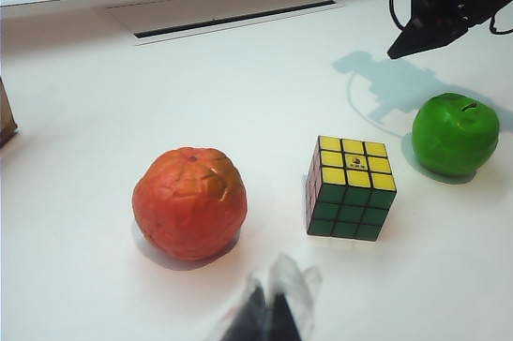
Operator: Sliding the cube near (351, 185) straight sideways in the image until it meets the fruit near (188, 200), which direction would it travel: left or right?
Options: right | left
Robot: left
Operator: Suppose a detector swapped the horizontal pixel positions of the fruit near (188, 200) and the cube near (351, 185), with x growing rightward. Would the x-value it gives the cube near (351, 185) be too large or too small?
Options: too small | too large
Robot: too small
